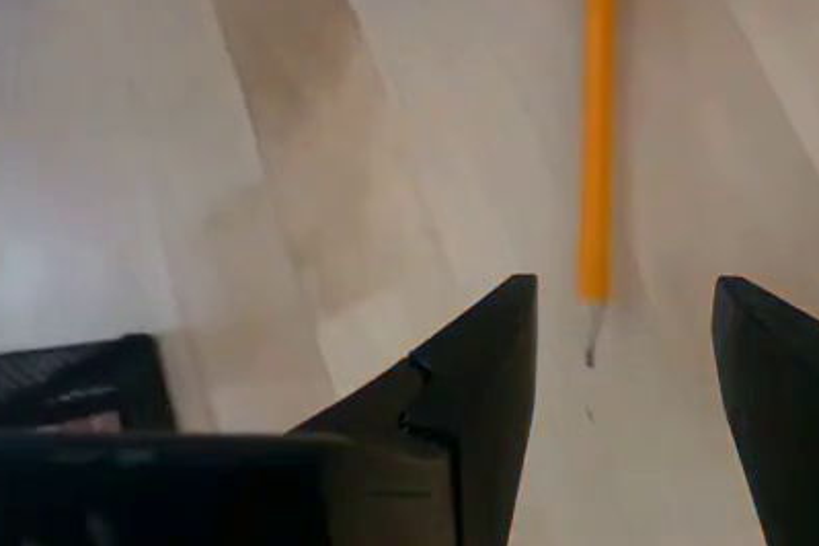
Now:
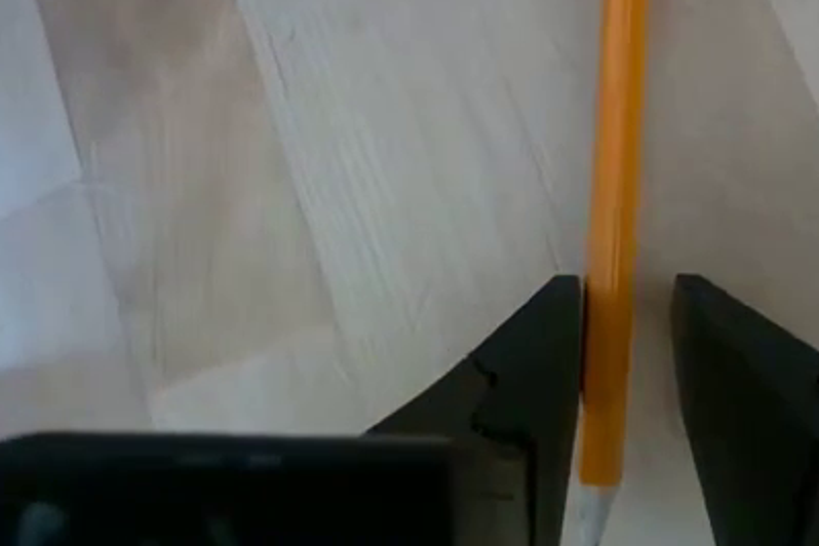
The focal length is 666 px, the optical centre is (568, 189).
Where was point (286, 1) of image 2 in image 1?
[401, 41]
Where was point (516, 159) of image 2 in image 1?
[563, 133]
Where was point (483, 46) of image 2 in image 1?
[537, 58]
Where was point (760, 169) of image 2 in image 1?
[731, 123]
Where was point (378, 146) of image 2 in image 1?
[469, 134]
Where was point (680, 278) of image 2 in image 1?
on the gripper
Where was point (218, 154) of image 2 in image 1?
[359, 151]
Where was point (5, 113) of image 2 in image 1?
[212, 138]
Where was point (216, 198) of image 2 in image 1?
[359, 181]
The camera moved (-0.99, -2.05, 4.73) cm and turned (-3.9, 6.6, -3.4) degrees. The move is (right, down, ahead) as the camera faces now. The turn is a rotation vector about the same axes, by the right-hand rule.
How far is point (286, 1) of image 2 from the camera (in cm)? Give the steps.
Match in image 1: (401, 41)
Lens distortion: small
Without the rotation = (401, 41) rotated by (3.9, -6.6, 3.4) degrees = (324, -26)
Disparity in x = 324 - 286 = 38 px
Pixels from centre = 324 - 568 = -244 px
Depth = (focal length * move right - pixels from centre * move ahead) / disparity = (666 * (-0.99) - (-244) * 4.73) / 38 = (-659.34 - (-1154.12)) / 38 = 494.78 / 38 = 13.0 cm
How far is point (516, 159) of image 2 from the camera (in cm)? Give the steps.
Match in image 1: (563, 133)
Lens distortion: small
Without the rotation = (563, 133) rotated by (3.9, -6.6, 3.4) degrees = (490, 84)
Disparity in y = 84 - 159 = -75 px
Pixels from centre = 84 - 189 = -105 px
Depth = (focal length * move down - pixels from centre * move ahead) / disparity = (666 * (-2.05) - (-105) * 4.73) / (-75) = (-1365.3 - (-496.65)) / (-75) = -868.65 / (-75) = 11.6 cm
